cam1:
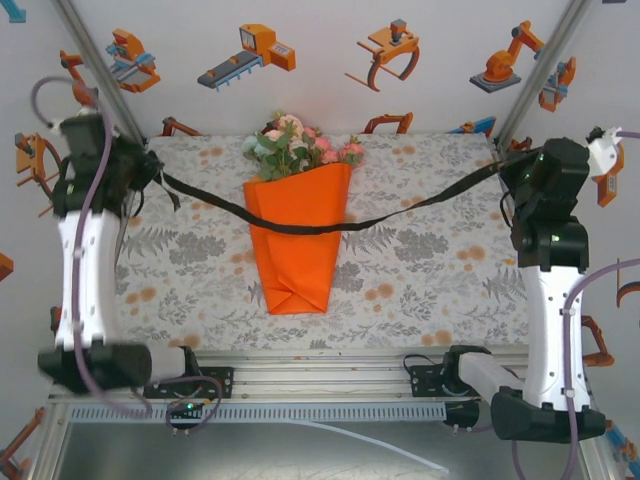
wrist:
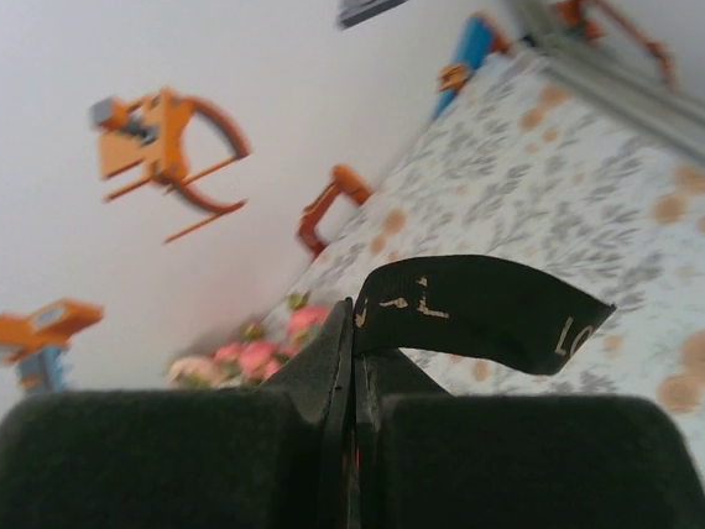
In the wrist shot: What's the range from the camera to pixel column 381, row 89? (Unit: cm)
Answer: 63.9 cm
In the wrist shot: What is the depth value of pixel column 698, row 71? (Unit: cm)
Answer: 46.1 cm
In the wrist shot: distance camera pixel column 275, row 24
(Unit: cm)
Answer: 53.0 cm
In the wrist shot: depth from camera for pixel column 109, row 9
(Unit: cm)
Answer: 46.2 cm
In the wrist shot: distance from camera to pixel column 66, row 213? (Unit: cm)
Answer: 58.0 cm
